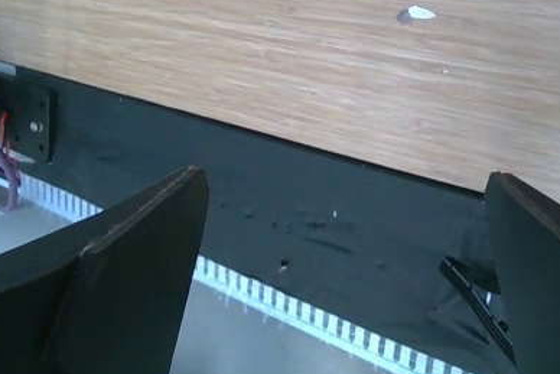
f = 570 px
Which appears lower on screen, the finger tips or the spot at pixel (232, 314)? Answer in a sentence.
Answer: In the frame, the spot at pixel (232, 314) appears lower than the finger tips.
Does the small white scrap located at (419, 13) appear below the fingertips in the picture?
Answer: No.
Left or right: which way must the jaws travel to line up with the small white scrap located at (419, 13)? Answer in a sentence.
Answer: Relative to my fingers, the small white scrap located at (419, 13) is on my right.
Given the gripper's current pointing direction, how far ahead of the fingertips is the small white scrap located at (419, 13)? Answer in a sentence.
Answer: Along the tool axis, the small white scrap located at (419, 13) sits beyond the tool tip by 16.5 centimetres.
